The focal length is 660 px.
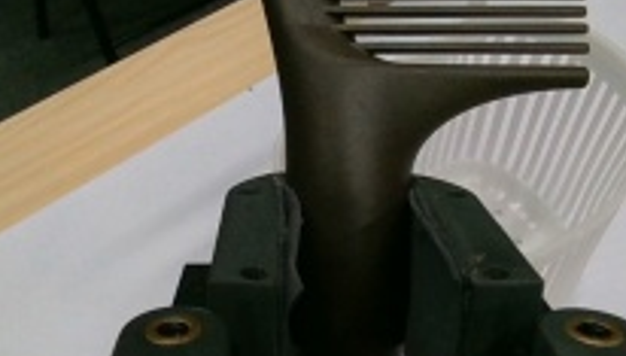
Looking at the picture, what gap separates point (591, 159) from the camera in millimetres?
268

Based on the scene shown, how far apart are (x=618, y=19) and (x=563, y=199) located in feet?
0.601

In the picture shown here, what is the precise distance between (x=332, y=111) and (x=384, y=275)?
1.02 inches

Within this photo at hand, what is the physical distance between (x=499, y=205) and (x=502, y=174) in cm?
1.6

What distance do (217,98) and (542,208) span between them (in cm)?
20.2

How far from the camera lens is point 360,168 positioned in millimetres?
99

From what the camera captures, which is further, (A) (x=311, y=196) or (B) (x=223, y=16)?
(B) (x=223, y=16)

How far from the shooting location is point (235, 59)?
431mm

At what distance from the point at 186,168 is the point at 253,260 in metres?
0.265

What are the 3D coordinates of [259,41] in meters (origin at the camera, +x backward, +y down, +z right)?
(-0.444, -0.090, -0.035)

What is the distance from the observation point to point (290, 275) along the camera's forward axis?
0.086 metres

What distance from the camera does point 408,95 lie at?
0.099 meters

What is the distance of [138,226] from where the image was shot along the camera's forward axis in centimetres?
31.5

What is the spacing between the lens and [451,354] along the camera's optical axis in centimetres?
7.9

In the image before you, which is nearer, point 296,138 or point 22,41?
point 296,138

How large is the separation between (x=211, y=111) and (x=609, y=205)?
252 millimetres

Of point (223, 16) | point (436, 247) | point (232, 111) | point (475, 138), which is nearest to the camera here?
point (436, 247)

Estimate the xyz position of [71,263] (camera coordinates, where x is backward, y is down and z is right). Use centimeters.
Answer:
(-30.0, 4.0, -11.2)

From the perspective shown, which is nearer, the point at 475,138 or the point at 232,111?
the point at 475,138

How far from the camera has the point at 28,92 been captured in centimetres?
136.5

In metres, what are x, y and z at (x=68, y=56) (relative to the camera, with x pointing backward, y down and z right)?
(-1.440, -0.263, -0.532)

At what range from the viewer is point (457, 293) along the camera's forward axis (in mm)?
78

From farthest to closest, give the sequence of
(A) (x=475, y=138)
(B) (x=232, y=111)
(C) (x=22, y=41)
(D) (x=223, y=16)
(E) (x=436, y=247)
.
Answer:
(C) (x=22, y=41) > (D) (x=223, y=16) > (B) (x=232, y=111) > (A) (x=475, y=138) > (E) (x=436, y=247)
